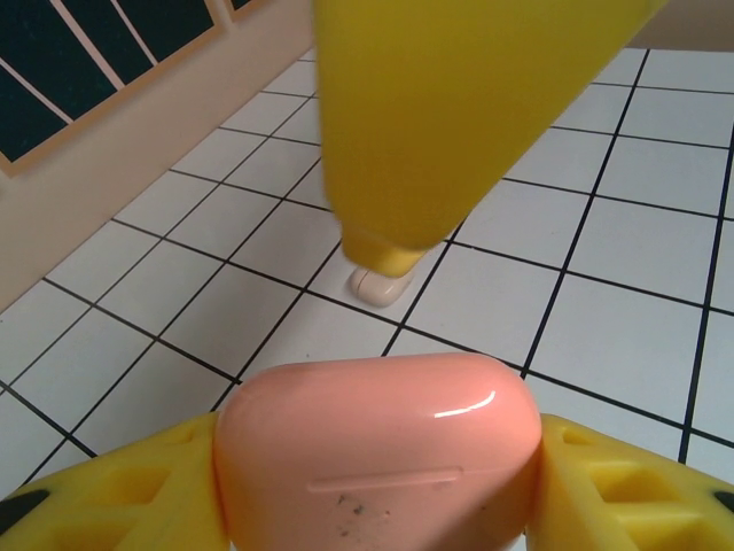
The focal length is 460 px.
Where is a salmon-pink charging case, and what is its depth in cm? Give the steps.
Pixel: (393, 454)
Endpoints: (215, 452), (537, 452)
Span in pixels = 537 - 215 = 322 px
Physical span ≈ 5.4 cm
Depth = focal length · physical span / span in pixels = 460 · 5.4 / 322 = 7.7 cm
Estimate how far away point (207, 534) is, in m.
0.069
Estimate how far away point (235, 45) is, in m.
0.636
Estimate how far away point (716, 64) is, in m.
0.515
